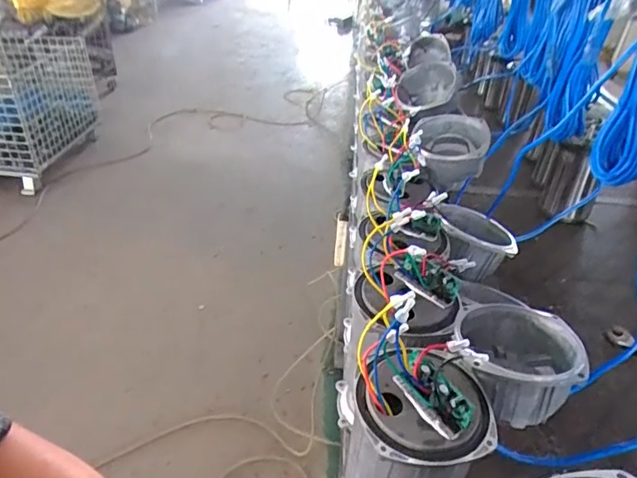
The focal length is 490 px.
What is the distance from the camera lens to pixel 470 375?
0.515 metres

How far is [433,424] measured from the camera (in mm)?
464

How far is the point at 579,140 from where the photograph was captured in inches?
45.74

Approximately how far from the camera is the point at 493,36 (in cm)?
175.9

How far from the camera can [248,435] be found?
5.290 feet

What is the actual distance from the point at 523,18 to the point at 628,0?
1.931 feet

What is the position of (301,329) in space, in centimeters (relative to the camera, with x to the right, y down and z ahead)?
(-7.0, 37.0, 202.6)

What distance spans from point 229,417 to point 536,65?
4.595 feet

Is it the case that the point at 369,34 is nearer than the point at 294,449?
No

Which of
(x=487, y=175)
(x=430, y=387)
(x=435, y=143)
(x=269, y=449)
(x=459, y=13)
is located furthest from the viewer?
(x=459, y=13)

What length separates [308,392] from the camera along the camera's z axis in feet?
5.829

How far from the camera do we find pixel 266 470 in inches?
59.94

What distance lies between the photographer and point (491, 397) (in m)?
0.517

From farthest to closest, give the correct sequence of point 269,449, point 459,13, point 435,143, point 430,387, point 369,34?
1. point 459,13
2. point 369,34
3. point 269,449
4. point 435,143
5. point 430,387

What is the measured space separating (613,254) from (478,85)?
105.5 cm

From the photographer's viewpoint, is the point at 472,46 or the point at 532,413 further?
the point at 472,46

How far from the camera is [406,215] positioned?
62.4 cm

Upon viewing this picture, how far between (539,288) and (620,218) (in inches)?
16.02

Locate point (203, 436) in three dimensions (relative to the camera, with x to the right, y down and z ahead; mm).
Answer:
(-384, 659, 1649)

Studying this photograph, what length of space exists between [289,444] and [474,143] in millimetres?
1130

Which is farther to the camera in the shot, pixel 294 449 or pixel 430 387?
pixel 294 449

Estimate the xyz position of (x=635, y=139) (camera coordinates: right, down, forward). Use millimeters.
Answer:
(481, -151, 747)

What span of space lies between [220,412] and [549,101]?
1386 millimetres
